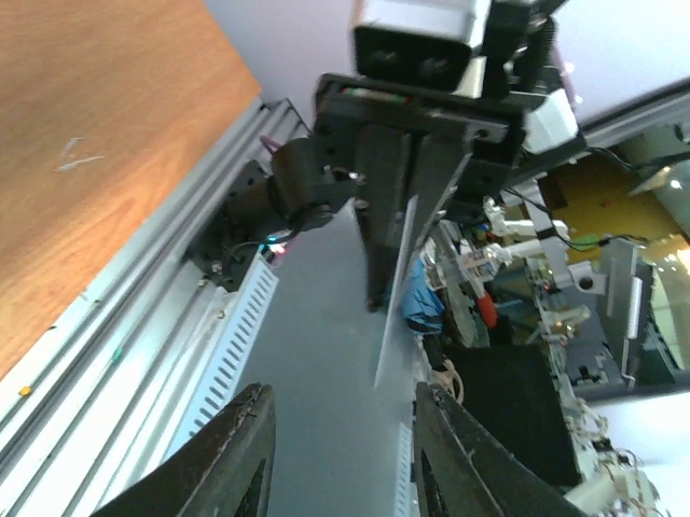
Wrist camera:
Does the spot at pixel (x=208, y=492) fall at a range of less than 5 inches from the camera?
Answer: Yes.
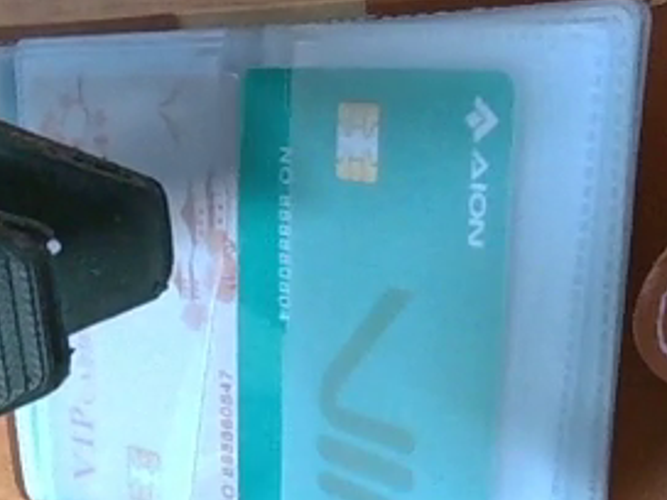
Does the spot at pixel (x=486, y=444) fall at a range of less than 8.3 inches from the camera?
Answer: Yes.
